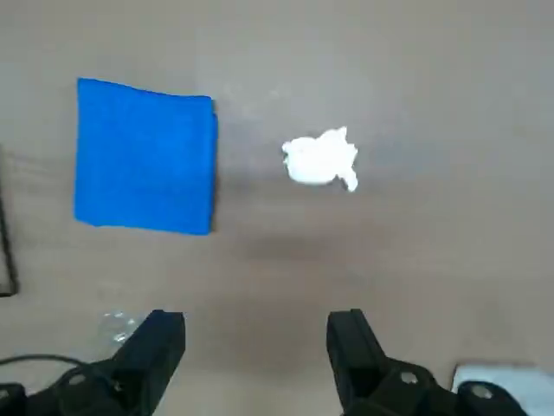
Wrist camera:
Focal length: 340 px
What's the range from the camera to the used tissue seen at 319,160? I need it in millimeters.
446
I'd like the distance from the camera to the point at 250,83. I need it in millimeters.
436
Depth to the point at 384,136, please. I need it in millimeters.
451
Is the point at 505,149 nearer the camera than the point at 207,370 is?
Yes
